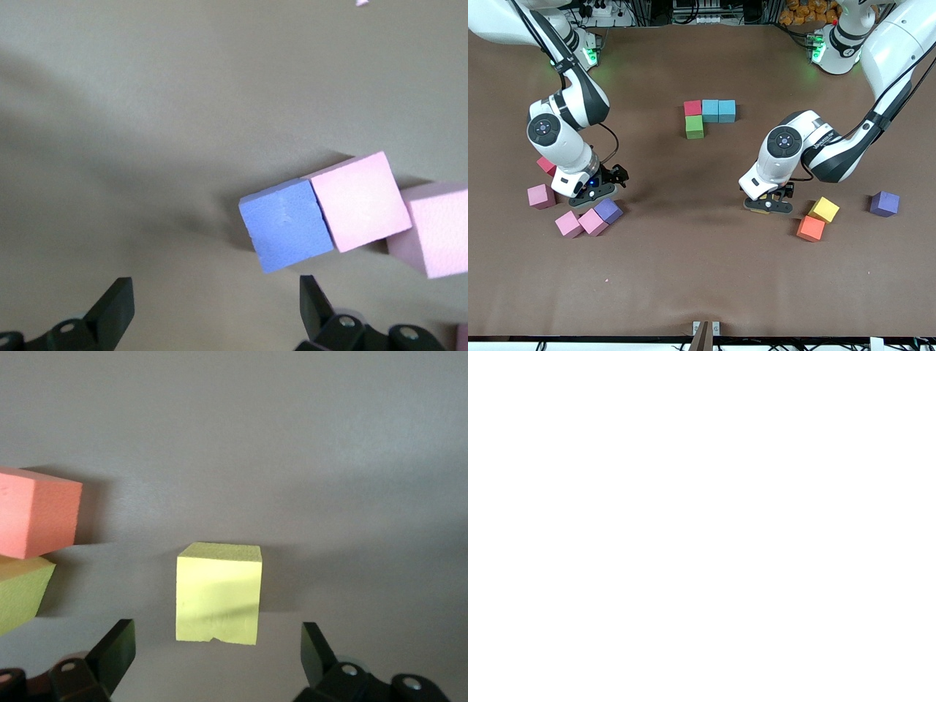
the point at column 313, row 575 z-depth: 253 millimetres.
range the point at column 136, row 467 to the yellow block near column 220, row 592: 135 millimetres.
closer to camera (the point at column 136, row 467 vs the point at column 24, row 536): The point at column 24, row 536.
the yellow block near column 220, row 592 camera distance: 199 millimetres.
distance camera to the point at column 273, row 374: 234 millimetres.
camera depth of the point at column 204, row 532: 254 millimetres.
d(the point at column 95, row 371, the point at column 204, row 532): 167 millimetres.
